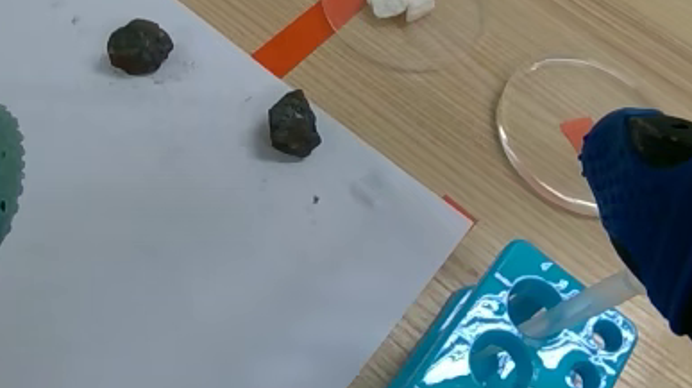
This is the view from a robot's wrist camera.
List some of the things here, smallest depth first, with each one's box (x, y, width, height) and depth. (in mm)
1. translucent plastic tube: [524, 270, 122, 70], 186 mm
2. black rock: [268, 89, 54, 70], 302 mm
3. black rock: [107, 20, 66, 55], 310 mm
4. clear petri dish: [495, 57, 156, 159], 354 mm

